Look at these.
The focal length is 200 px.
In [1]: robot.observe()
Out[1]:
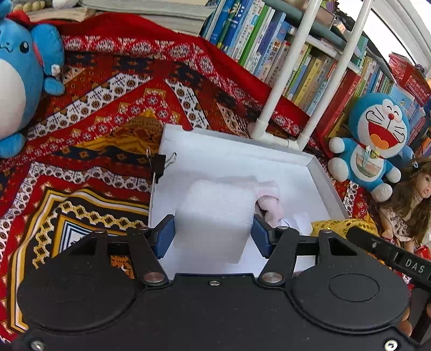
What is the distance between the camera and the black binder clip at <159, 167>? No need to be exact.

Estimated at 23 cm.

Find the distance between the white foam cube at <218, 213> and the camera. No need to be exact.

The white foam cube at <218, 213> sits about 13 cm away.

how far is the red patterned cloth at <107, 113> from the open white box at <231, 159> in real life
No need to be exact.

My estimate is 22 cm.

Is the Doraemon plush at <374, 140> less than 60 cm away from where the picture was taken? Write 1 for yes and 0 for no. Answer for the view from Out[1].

1

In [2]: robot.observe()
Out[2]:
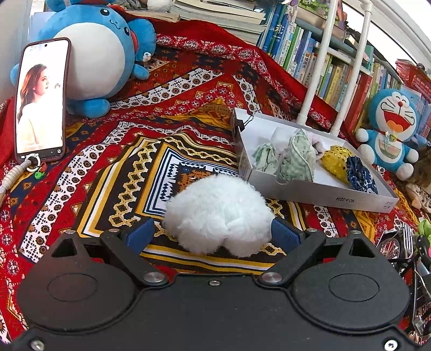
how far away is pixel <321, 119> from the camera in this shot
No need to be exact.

About 47 cm from the camera.

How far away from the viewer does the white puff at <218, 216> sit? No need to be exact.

Maybe 15 cm.

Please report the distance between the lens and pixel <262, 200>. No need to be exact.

17 cm from the camera.

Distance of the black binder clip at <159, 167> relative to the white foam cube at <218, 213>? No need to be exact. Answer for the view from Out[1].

It's about 13 cm.

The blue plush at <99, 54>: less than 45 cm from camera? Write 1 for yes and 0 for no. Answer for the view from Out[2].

1

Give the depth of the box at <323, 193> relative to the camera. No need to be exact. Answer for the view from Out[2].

22 cm or so.

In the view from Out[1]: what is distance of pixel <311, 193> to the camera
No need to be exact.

The depth is 34 cm.

